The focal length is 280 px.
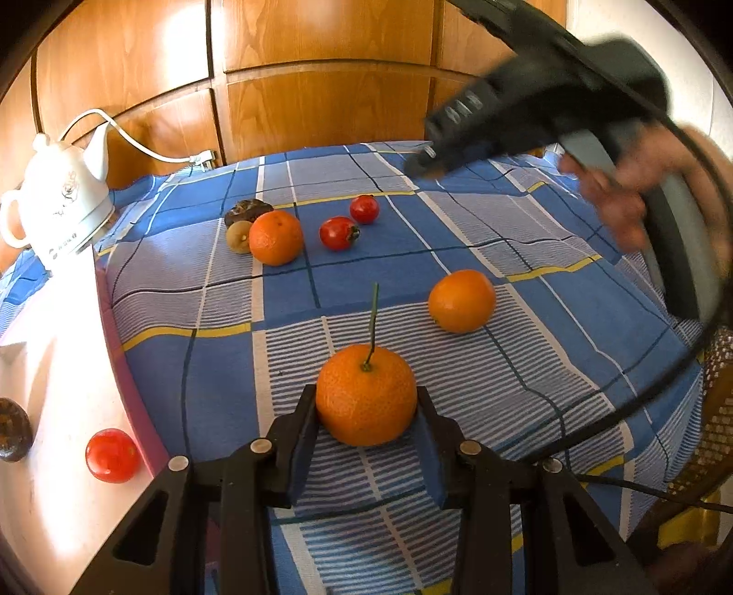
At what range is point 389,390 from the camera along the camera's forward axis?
0.097m

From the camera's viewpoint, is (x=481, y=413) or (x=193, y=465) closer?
(x=193, y=465)

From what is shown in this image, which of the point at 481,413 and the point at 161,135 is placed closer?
the point at 481,413

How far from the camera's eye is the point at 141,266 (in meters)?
0.190

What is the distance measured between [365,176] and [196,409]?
1.003 feet

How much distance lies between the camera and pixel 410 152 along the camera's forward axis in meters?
0.395

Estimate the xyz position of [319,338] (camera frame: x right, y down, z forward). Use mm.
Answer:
(-24, 11, 152)

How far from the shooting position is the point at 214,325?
0.152m

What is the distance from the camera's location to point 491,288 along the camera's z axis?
145 mm

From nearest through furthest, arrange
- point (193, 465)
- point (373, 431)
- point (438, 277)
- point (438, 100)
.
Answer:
1. point (193, 465)
2. point (373, 431)
3. point (438, 277)
4. point (438, 100)

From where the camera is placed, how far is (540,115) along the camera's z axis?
0.275 feet

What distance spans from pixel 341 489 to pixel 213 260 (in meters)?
0.189

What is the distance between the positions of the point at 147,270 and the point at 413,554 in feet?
0.868

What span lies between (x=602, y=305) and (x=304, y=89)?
503 millimetres

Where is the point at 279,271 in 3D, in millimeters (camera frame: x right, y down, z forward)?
(-60, -34, 191)

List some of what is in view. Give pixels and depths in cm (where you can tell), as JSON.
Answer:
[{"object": "blue checked cloth", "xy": [458, 229], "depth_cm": 23.9}, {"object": "dark brown fruit", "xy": [11, 435]}, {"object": "green stem", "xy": [373, 332]}, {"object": "small tan fruit", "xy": [239, 235], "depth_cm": 19.0}, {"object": "red tomato", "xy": [111, 455]}, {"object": "wrinkly brown fruit", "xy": [247, 209], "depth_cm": 21.2}]

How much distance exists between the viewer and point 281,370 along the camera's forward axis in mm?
135

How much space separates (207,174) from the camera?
0.340 m
